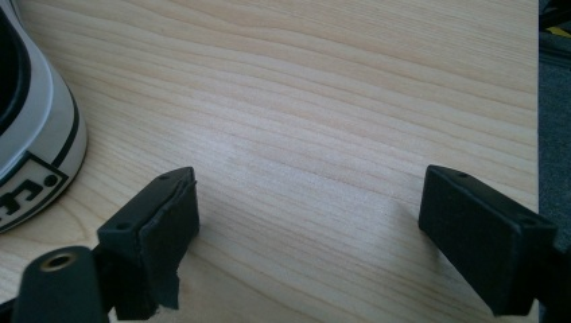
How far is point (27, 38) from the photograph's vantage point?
0.366 ft

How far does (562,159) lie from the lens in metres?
0.85

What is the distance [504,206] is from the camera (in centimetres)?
6.6

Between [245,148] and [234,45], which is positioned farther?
[234,45]

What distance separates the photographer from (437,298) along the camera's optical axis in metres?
0.09

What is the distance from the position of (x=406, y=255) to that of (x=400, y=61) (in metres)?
0.10

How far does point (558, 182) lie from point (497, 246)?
1.04 metres

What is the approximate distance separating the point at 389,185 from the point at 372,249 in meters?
0.03

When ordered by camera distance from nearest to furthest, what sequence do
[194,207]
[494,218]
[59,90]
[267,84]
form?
[494,218] < [194,207] < [59,90] < [267,84]

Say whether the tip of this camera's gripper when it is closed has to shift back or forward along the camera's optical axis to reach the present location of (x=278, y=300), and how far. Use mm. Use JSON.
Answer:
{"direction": "back", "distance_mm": 20}

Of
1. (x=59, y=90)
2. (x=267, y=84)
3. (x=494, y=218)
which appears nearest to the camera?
(x=494, y=218)

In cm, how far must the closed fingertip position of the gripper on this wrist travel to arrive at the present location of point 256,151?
2.5

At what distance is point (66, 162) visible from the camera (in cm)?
10.4

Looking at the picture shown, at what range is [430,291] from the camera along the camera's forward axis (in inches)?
3.71

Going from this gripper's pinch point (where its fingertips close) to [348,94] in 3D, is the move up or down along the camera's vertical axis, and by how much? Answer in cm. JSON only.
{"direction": "up", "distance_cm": 3.9}

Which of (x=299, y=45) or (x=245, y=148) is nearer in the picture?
(x=245, y=148)

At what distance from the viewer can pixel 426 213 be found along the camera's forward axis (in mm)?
92

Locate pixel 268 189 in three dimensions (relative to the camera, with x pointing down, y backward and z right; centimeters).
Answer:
(1.0, -11.1, -0.6)

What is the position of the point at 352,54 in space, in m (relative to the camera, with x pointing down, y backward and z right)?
(-0.055, -0.148, 0.034)

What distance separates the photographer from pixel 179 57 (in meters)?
0.14

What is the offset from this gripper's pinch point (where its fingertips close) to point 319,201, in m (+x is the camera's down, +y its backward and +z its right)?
(0.006, 0.003, 0.004)

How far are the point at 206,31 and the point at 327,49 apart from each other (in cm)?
6.5

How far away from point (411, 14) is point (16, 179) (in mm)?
194

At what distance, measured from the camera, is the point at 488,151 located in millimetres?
121

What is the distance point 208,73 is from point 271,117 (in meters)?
0.04

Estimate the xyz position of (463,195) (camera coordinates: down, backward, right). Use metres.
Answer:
(0.008, -0.073, 0.045)

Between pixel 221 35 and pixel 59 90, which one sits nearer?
pixel 59 90
